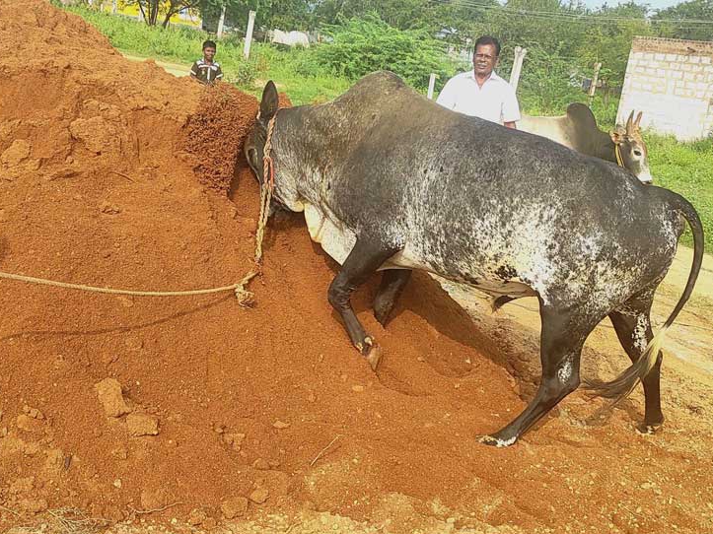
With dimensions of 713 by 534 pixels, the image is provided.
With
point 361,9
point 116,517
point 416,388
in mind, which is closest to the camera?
point 116,517

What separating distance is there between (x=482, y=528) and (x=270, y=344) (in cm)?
187

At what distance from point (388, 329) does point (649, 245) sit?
7.33 ft

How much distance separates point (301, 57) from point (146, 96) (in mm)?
22230

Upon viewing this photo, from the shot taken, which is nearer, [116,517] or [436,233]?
[116,517]

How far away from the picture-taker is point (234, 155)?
18.5 feet

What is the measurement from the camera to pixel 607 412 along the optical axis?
5.46 metres

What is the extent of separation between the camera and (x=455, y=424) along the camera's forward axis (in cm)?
466

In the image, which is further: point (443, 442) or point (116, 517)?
point (443, 442)

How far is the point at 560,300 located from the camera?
14.0ft

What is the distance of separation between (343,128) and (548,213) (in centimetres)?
177

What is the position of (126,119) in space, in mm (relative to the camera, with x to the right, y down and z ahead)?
(-1610, -1033, 5024)

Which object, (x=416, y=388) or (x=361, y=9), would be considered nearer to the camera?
(x=416, y=388)

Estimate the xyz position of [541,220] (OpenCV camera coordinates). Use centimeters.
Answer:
(110, -28, 425)

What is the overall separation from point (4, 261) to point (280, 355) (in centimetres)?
178

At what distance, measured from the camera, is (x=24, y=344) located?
3.90 meters

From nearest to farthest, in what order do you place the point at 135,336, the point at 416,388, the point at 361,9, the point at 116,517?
the point at 116,517 → the point at 135,336 → the point at 416,388 → the point at 361,9

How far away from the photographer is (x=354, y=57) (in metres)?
25.6

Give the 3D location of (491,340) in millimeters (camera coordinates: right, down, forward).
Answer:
(1250, 680, 6608)

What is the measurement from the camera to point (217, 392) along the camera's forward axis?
436cm

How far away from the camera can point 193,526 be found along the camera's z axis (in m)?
3.43

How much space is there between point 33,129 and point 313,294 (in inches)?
89.6

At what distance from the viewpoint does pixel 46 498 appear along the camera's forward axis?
3357mm
